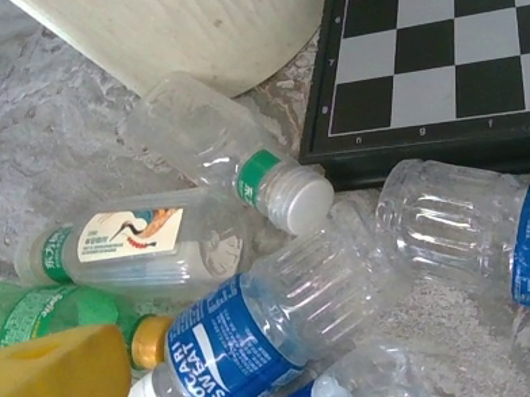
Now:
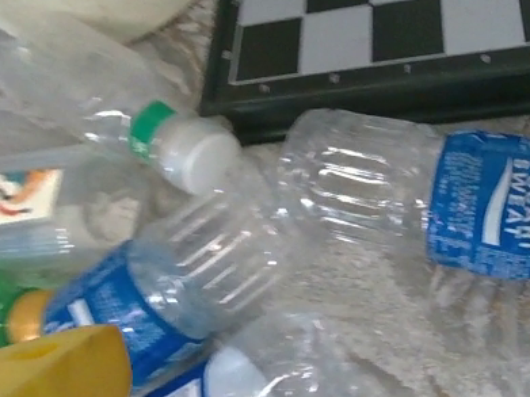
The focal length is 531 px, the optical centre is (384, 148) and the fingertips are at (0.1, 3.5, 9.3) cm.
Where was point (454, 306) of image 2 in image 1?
out of view
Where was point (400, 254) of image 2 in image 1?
[484, 294]
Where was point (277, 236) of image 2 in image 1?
[372, 274]
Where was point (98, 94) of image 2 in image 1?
[211, 143]
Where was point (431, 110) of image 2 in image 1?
[513, 161]
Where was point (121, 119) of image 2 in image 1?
[229, 166]
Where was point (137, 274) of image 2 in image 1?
[251, 303]
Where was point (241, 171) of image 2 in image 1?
[341, 214]
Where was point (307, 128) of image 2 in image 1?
[400, 176]
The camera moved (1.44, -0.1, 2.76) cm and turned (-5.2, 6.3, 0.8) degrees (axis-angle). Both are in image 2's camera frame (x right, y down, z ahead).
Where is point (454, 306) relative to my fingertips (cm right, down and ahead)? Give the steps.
In image 1: out of view, so can't triangulate
Depth ≈ 25.6 cm
Right of the camera = (x − centre x) × depth / focal length = (454 − 384) × 25.6 / 531 = 3.4 cm
Down from the camera = (y − centre y) × depth / focal length = (306 − 148) × 25.6 / 531 = 7.6 cm
Offset = (right, down, depth) − fingertips = (3.4, 7.6, 25.6) − (0.1, 3.5, 9.3) = (3.3, 4.1, 16.3) cm
Is that point where the fingertips would close? no
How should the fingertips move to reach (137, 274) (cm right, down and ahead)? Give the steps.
In image 1: (251, 303)
Lens distortion: small
Corrected for the turn = (251, 303) rotated by (5.2, -6.3, -0.8) degrees = (193, 258)
Shift in x = 193 − 137 = 56 px
Pixels from centre = 193 − 384 = -191 px
Depth = (focal length × move right − pixels from centre × move ahead) / shift = (531 × 1.44 − (-191) × 2.76) / 56 = (764.64 − (-527.16)) / 56 = 1291.8 / 56 = 23.1 cm
Right of the camera = (x − centre x) × depth / focal length = (137 − 384) × 23.1 / 531 = -10.7 cm
Down from the camera = (y − centre y) × depth / focal length = (274 − 148) × 23.1 / 531 = 5.5 cm
Offset = (right, down, depth) − fingertips = (-10.7, 5.5, 23.1) − (0.1, 3.5, 9.3) = (-10.8, 2.0, 13.8) cm
Is that point where the fingertips would close? no
